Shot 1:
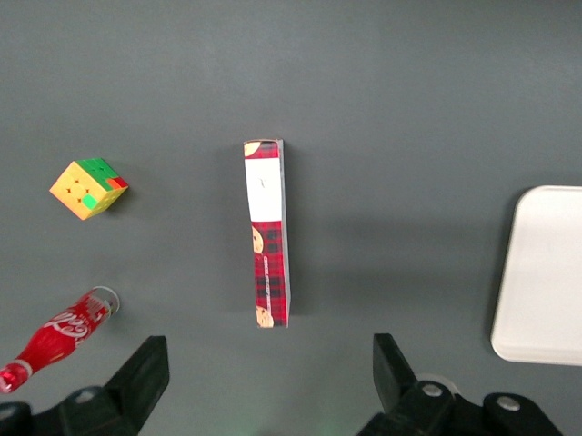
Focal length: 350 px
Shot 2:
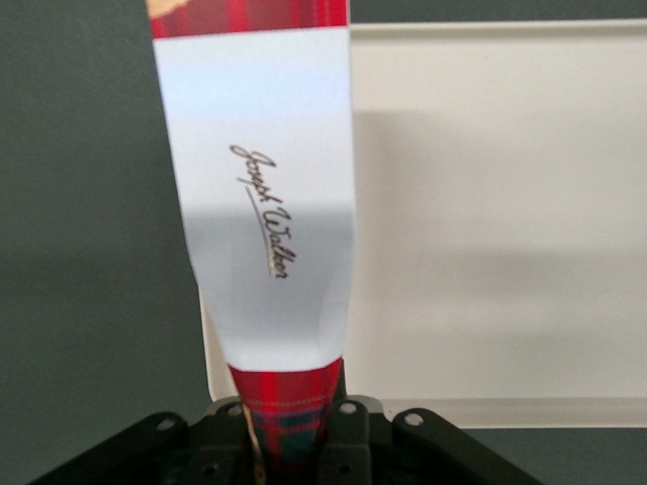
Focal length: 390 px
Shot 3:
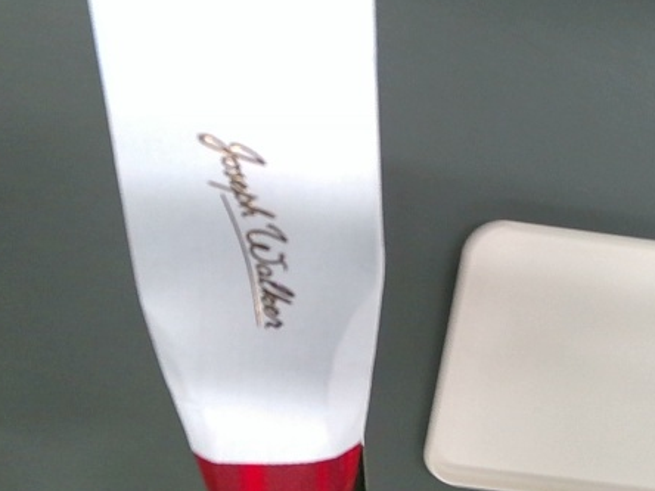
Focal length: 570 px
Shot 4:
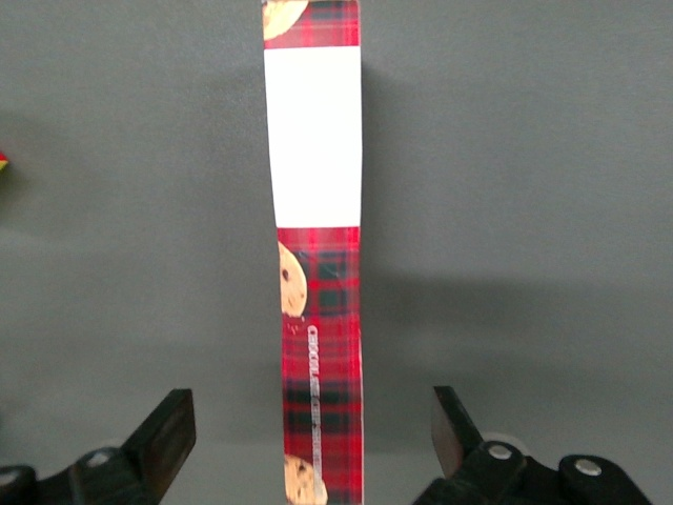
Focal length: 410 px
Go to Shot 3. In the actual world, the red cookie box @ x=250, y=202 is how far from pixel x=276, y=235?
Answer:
0.5 cm
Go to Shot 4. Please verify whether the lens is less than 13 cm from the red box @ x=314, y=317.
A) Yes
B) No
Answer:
B)
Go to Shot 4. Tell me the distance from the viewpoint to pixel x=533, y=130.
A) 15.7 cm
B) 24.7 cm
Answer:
B)
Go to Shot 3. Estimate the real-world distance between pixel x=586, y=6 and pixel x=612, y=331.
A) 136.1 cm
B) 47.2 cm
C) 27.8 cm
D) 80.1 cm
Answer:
C)
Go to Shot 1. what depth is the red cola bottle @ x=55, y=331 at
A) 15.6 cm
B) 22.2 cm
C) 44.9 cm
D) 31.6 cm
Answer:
C)
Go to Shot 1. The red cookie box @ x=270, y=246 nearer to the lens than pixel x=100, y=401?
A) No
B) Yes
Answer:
A)
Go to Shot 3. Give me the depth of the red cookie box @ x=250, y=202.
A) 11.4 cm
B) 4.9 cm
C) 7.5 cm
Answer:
C)
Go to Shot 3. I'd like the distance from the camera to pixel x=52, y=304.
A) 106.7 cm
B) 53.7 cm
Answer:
B)
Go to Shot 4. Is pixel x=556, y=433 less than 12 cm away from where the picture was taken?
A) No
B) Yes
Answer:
A)
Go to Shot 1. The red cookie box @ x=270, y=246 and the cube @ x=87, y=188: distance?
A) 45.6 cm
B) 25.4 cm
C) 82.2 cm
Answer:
B)
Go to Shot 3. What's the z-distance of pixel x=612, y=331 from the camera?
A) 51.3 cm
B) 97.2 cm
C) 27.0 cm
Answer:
A)
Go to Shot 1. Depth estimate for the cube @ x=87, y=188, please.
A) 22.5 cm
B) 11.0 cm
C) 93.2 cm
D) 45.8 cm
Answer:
D)
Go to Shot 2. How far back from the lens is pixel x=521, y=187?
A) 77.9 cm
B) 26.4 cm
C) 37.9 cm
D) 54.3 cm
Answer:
B)
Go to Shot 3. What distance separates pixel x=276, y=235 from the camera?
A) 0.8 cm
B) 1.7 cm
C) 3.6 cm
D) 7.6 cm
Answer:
D)
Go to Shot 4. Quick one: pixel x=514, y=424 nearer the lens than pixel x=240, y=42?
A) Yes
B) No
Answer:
B)
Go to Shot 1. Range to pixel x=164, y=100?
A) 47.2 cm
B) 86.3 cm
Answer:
A)
